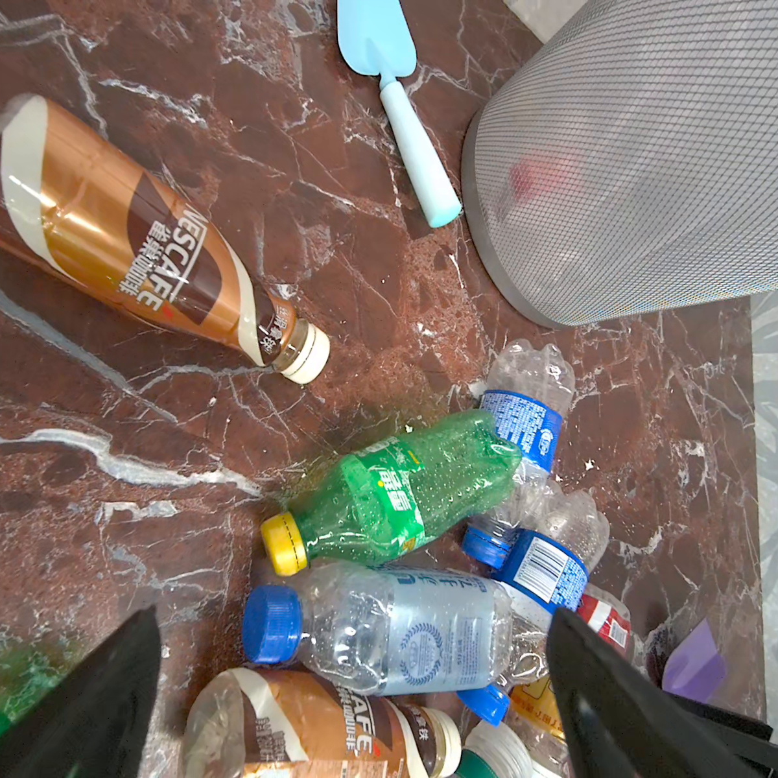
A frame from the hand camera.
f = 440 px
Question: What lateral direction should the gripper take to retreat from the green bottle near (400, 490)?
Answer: Left

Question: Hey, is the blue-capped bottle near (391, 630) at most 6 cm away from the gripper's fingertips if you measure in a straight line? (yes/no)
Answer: No

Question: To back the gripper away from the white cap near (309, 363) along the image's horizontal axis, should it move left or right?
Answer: Right

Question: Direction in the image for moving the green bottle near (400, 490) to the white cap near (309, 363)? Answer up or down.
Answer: Up

